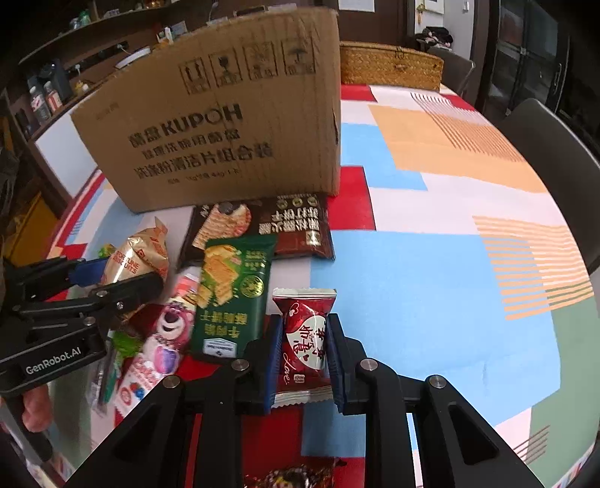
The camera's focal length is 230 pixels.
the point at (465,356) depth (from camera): 4.5 in
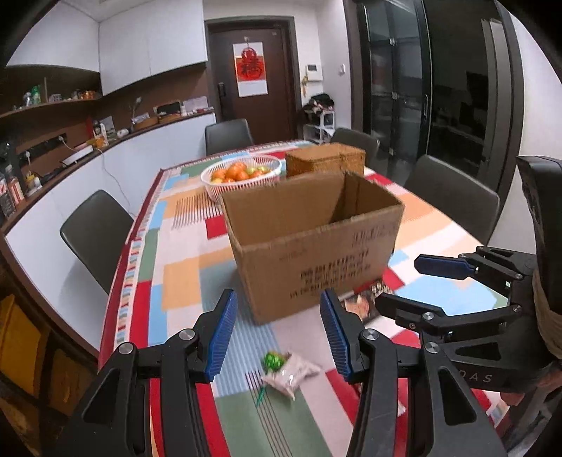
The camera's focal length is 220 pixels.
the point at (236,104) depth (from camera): 80.0 in
